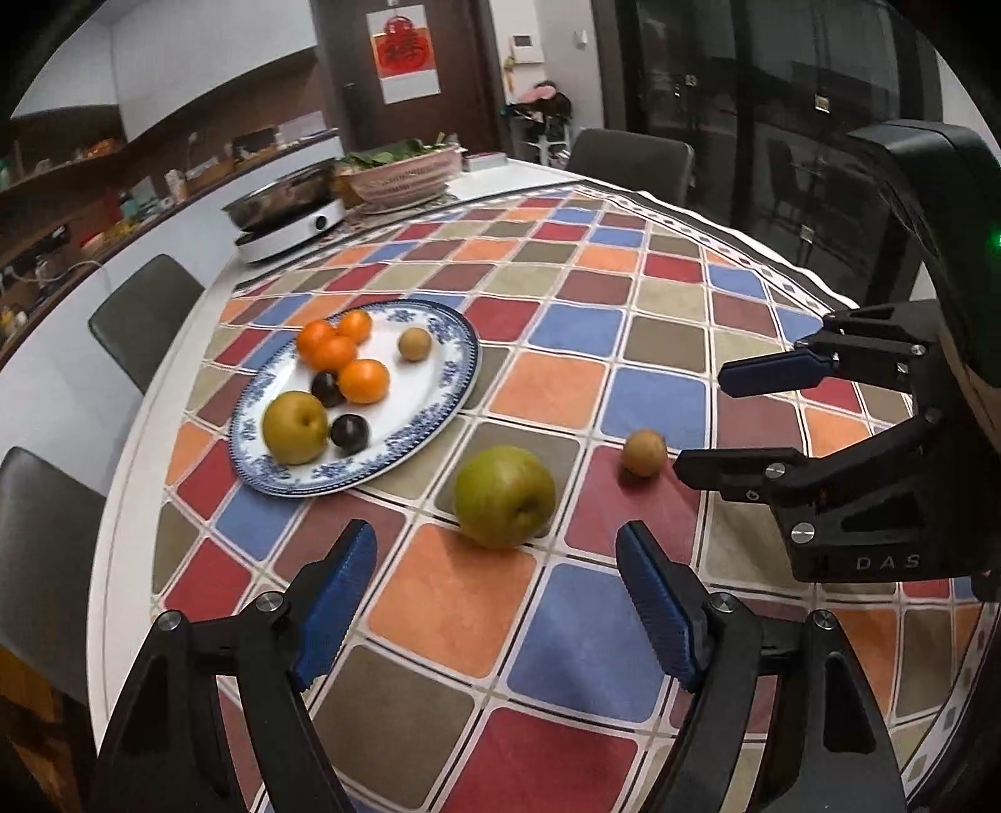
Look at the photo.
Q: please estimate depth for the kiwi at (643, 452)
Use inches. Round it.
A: Around 7 in
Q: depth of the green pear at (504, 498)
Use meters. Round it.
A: Around 0.16 m
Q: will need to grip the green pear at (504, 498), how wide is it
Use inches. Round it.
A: Around 2 in
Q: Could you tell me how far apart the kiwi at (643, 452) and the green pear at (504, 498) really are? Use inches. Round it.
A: Around 3 in
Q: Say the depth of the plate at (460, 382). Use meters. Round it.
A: Around 0.26 m
